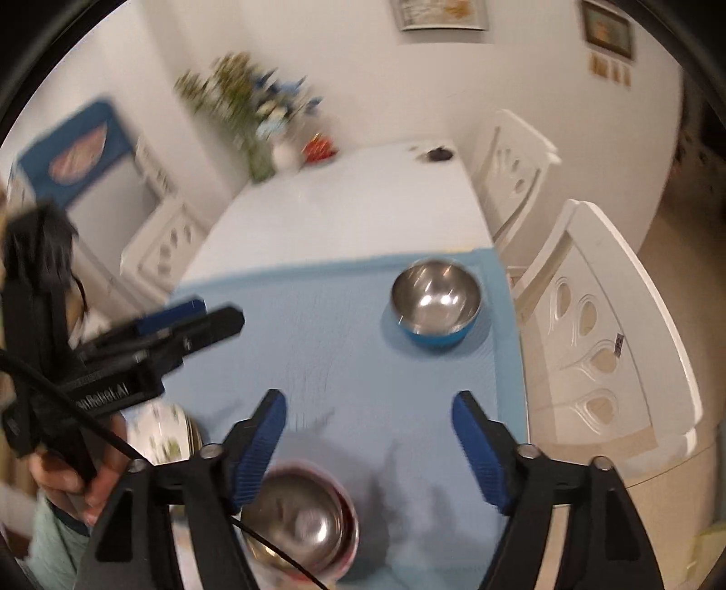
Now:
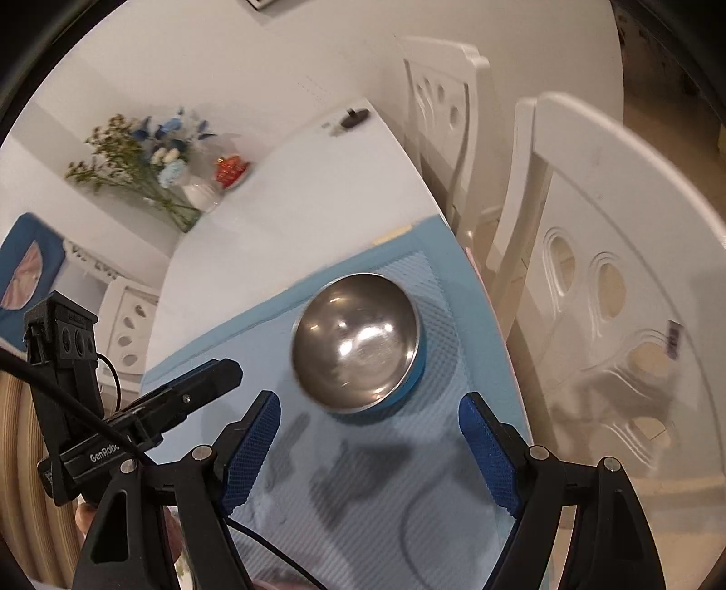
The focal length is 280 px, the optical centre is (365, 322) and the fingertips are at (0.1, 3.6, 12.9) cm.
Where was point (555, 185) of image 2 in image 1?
[572, 253]
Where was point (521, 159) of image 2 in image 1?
[557, 232]
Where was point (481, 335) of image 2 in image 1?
[507, 336]
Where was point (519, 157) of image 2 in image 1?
[556, 230]
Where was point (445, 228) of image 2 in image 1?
[496, 259]
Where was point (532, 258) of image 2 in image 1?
[543, 294]
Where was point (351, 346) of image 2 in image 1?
[429, 301]
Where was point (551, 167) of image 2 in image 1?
[573, 242]
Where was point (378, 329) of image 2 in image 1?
[449, 300]
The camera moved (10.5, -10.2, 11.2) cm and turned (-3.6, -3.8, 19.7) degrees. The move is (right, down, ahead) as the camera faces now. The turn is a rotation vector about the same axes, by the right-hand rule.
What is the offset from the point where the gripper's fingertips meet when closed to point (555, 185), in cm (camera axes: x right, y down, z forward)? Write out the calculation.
Same point in image 1: (572, 253)
Lens distortion: too large to triangulate
Depth by eye ~ 16.9 cm
Right of the camera ~ 15.5 cm
Down from the camera ~ -11.1 cm
From the fingertips = (right, down, depth) - fingertips = (15.5, -11.1, 16.9) - (0.1, 3.6, 12.9) = (15.4, -14.7, 4.0) cm
Would the fingertips close on that exact spot? no
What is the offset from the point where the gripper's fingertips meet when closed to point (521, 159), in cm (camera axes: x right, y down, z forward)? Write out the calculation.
Same point in image 1: (557, 232)
Lens distortion: too large to triangulate
Depth by eye ~ 19.2 cm
Right of the camera ~ 14.0 cm
Down from the camera ~ -14.7 cm
From the fingertips = (right, down, depth) - fingertips = (14.0, -14.7, 19.2) - (0.1, 3.6, 12.9) = (13.9, -18.3, 6.3) cm
Would the fingertips close on that exact spot? no
